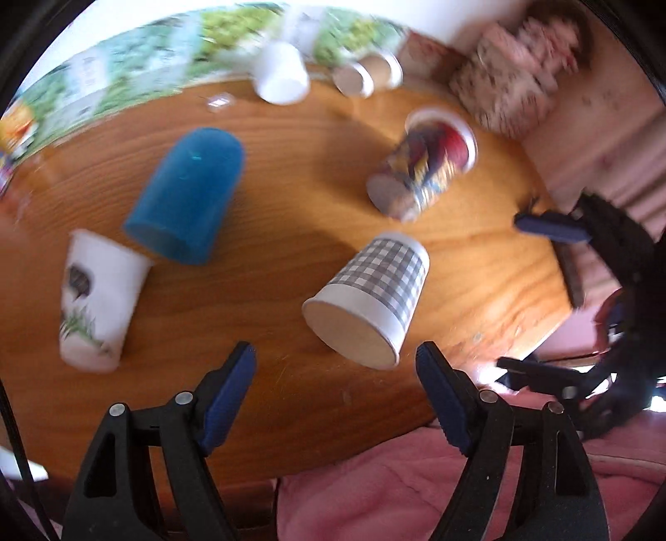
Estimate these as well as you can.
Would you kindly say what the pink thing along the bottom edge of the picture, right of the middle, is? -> It looks like a piece of soft pink fabric.
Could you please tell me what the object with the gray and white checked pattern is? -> A paper cup
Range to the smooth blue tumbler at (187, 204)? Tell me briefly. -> The depth is 14.3 centimetres.
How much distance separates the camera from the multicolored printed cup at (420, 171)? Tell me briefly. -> 19.7 centimetres, roughly.
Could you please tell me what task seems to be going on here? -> Picking up or sorting cups
